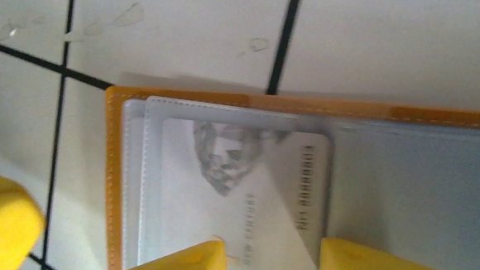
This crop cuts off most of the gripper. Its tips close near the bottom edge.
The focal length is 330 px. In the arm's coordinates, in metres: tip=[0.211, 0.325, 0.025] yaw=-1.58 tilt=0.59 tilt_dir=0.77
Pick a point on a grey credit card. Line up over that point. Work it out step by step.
Grey credit card: at (248, 183)
Spot straight below the gripper: (282, 247)
Gap right in the picture ≈ -0.010 m
Gap up in the picture ≈ 0.020 m
Picture right, in the arm's axes = (cos(yaw), sin(yaw)) = (cos(-1.58), sin(-1.58)) = (-0.009, -1.000)
Picture up, in the arm's axes = (-sin(yaw), cos(yaw)) = (1.000, -0.009)
Move = gap right × picture right + gap up × picture up = -0.010 × (-0.009, -1.000) + 0.020 × (1.000, -0.009) = (0.020, 0.010) m
New position = tip + move = (0.211, 0.325) + (0.020, 0.010) = (0.231, 0.335) m
Distance to move = √(0.020² + 0.010²) = 0.022 m
Lined up before moving (within 0.02 m)? 0.022 ≥ 0.02, so no
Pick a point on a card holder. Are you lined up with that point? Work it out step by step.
Card holder: at (112, 183)
Spot straight below the gripper: (282, 247)
Gap right in the picture ≈ -0.077 m
Gap up in the picture ≈ 0.014 m
Picture right, in the arm's axes = (cos(yaw), sin(yaw)) = (cos(-1.58), sin(-1.58)) = (-0.009, -1.000)
Picture up, in the arm's axes = (-sin(yaw), cos(yaw)) = (1.000, -0.009)
Move = gap right × picture right + gap up × picture up = -0.077 × (-0.009, -1.000) + 0.014 × (1.000, -0.009) = (0.015, 0.077) m
New position = tip + move = (0.211, 0.325) + (0.015, 0.077) = (0.226, 0.402) m
Distance to move = √(0.015² + 0.077²) = 0.078 m
Lined up (within 0.02 m)? 0.078 ≥ 0.02, so no
